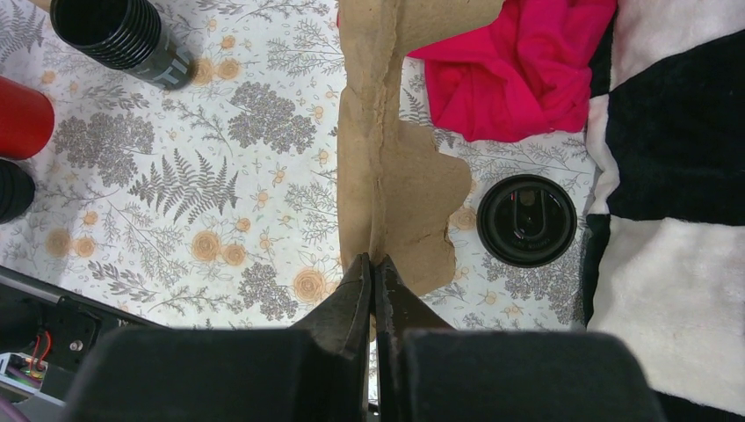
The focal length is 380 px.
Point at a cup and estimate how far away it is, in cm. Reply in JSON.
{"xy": [26, 112], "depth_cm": 50.1}
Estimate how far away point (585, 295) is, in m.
0.427
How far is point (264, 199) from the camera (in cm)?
48.8
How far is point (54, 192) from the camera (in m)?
0.524
